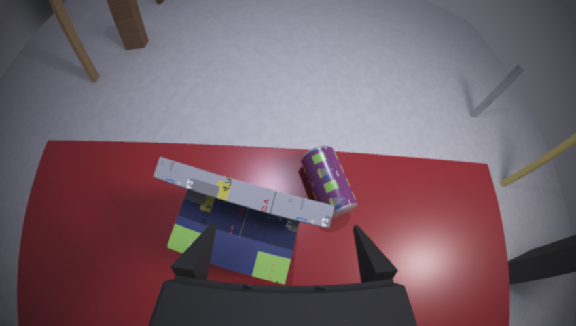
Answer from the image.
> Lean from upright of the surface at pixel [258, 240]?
90°
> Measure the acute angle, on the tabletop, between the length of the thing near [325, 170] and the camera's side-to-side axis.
71°
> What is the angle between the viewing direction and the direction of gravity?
27°
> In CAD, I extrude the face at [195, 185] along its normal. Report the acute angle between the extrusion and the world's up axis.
13°
